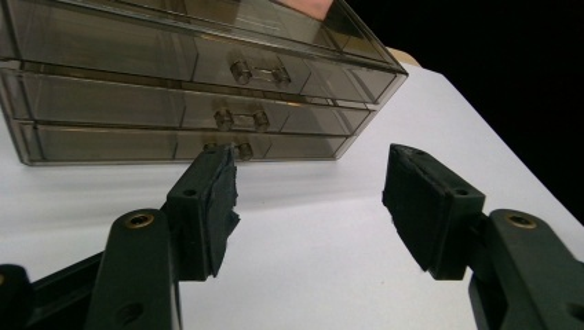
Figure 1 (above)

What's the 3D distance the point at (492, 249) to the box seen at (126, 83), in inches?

6.5 inches.

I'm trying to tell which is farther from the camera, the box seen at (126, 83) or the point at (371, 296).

The point at (371, 296).

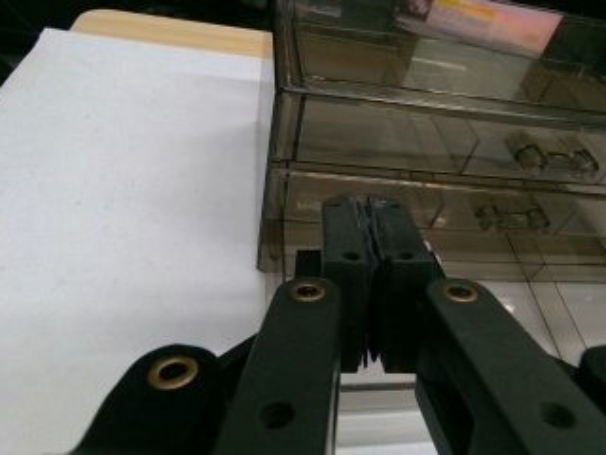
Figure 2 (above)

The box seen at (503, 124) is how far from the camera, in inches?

6.0 inches.

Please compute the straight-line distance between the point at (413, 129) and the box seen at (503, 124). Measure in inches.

1.4 inches.

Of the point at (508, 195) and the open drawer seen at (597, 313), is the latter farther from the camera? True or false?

True.

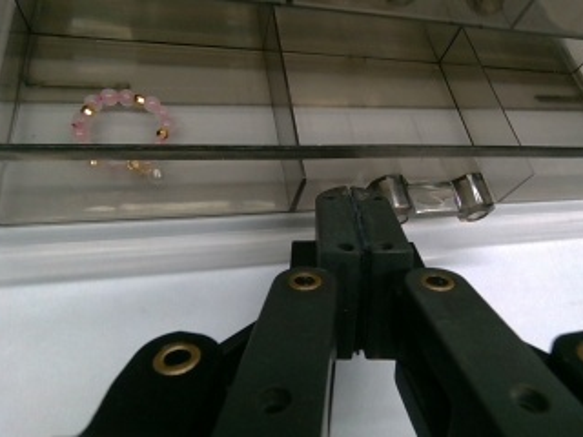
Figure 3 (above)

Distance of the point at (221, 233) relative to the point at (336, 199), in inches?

1.4 inches.

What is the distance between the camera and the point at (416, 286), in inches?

2.4 inches.

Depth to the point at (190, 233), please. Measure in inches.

4.2 inches.

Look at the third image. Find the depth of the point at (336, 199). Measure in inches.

3.6 inches.

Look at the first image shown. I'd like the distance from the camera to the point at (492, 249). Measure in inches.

2.6 inches.

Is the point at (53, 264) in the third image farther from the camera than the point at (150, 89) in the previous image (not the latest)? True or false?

False.

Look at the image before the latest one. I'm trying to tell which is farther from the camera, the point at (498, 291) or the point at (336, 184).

The point at (498, 291).

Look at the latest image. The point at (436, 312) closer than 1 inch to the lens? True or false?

False.

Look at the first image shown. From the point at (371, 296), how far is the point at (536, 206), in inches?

13.8 inches.

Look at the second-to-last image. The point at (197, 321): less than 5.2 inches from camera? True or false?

False.

